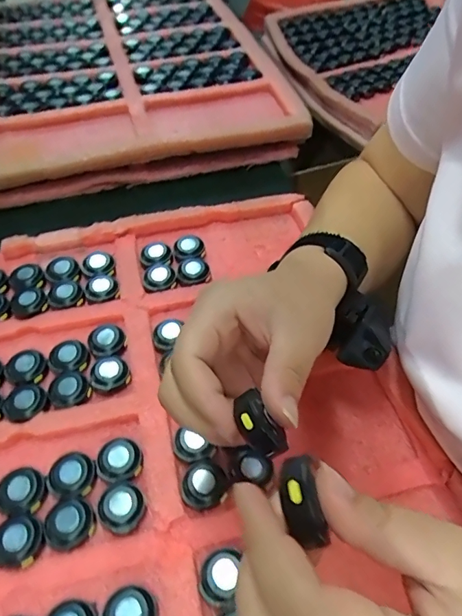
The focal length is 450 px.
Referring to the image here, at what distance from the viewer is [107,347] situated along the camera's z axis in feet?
1.156

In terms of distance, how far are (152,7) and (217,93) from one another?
0.328 meters

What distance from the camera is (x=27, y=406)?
0.318m

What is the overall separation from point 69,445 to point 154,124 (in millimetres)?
382

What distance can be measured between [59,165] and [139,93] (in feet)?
0.544

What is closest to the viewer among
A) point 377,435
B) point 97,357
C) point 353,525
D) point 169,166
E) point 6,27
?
point 353,525

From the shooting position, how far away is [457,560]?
138 millimetres

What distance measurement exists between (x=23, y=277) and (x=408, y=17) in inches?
38.12

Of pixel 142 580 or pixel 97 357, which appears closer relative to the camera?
pixel 142 580

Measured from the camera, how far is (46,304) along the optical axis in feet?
1.267

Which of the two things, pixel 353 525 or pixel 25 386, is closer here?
pixel 353 525

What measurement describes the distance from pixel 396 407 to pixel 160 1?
0.803m

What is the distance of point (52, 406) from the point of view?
0.320 meters

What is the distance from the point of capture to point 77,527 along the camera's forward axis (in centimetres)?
26.2

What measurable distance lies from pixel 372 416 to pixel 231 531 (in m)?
0.132

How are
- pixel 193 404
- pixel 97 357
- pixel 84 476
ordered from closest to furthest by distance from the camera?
pixel 193 404 < pixel 84 476 < pixel 97 357

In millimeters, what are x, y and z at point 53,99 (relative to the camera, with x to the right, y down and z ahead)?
(-219, -255, 577)

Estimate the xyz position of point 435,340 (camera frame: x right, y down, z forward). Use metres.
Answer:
(0.122, 0.020, 0.265)

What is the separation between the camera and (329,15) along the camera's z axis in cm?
98.7

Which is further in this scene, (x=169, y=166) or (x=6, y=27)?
(x=6, y=27)

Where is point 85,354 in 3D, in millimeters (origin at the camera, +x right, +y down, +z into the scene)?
(-114, 37, 350)

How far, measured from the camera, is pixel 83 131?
0.539m

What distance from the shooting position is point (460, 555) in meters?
0.139
